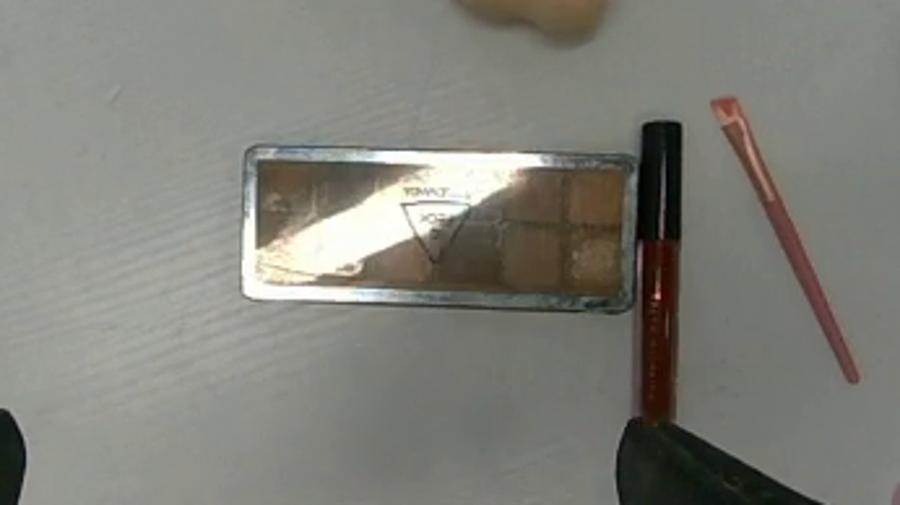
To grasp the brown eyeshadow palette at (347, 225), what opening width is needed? 5.1 centimeters.
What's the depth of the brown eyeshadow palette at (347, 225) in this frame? 33.8 centimeters.
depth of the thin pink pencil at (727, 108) 33.3 centimeters.
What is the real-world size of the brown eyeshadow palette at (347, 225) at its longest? 12.7 centimeters.
